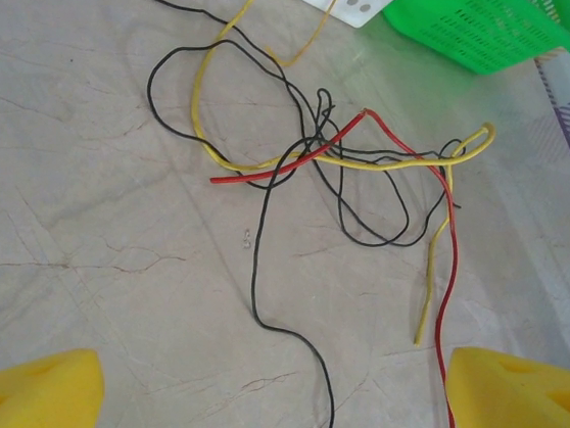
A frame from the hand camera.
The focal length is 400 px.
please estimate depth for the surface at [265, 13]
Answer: 28.9cm or so.
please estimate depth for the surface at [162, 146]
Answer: 20.2cm or so.
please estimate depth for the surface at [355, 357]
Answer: 23.0cm or so.
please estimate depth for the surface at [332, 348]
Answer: 22.3cm or so.
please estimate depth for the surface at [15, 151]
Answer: 16.1cm or so.
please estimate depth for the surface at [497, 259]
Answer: 36.7cm or so.
